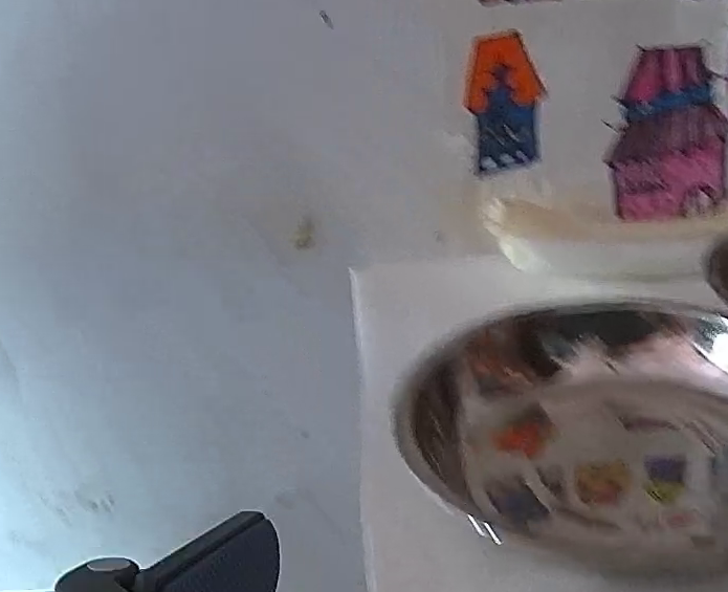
[request] If I'm looking through this camera, how far away is pixel <510, 288>, in cm? Reply in plain English.
[reply] 40.4 cm or so.
[request] Tell me which of pixel <417, 290> and pixel <620, 366> sits nearer to the lens. Reply in plain English.
[reply] Pixel <620, 366>, I think.
[request] depth check: pixel <241, 546> vs pixel <278, 494>, which is farther
Reply in plain English.
[reply] Probably pixel <278, 494>.
